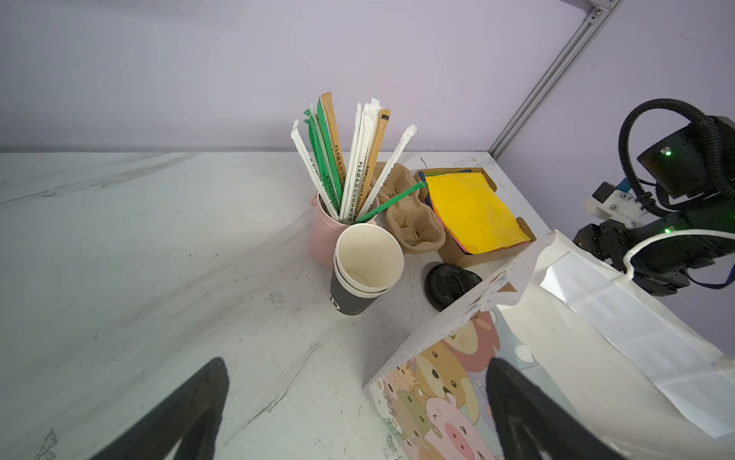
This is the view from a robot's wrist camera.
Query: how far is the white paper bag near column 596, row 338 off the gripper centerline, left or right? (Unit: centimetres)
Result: Right by 20.3cm.
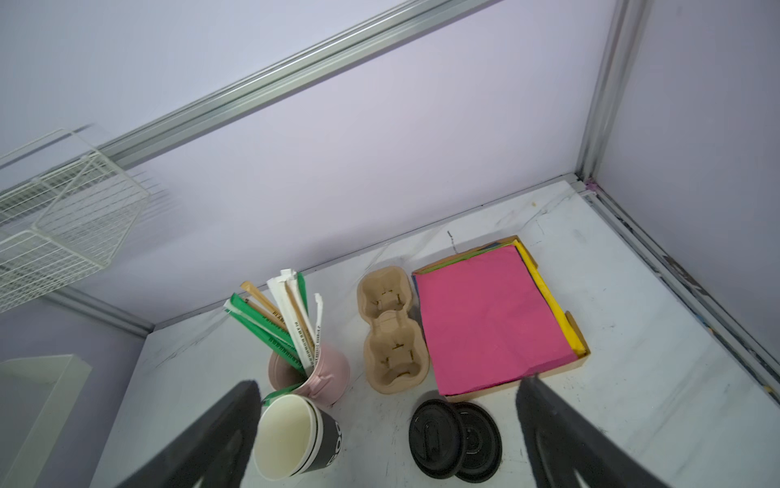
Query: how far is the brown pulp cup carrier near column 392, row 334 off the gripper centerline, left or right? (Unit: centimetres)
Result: Right by 1.0cm.
